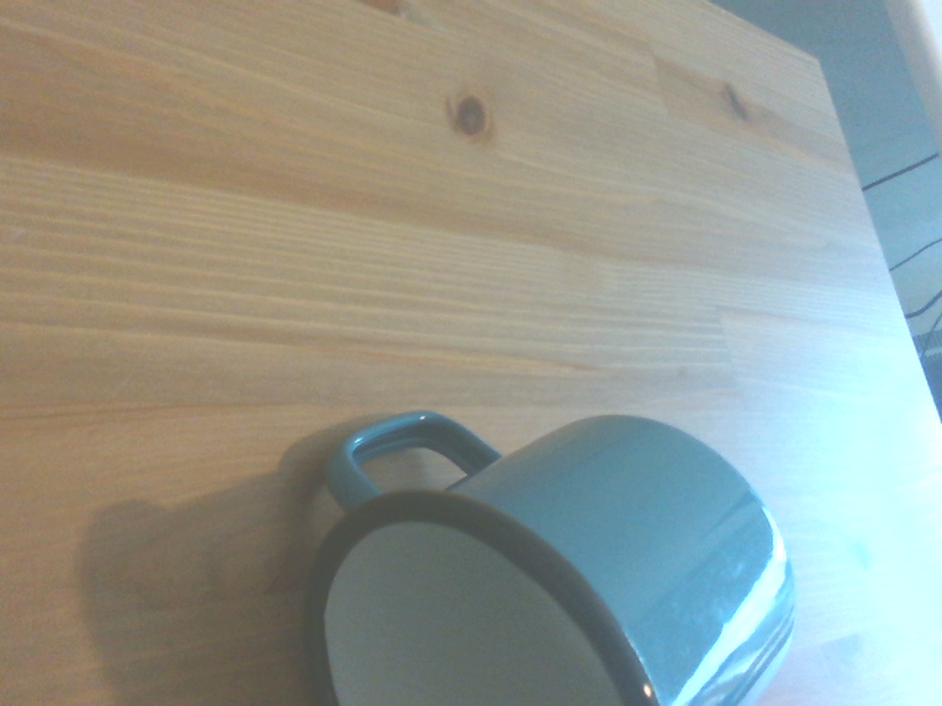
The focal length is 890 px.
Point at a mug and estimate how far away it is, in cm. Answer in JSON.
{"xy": [604, 565], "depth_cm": 16.3}
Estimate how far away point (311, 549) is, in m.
0.218
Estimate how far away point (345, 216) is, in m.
0.261
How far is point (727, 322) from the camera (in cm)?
37.7
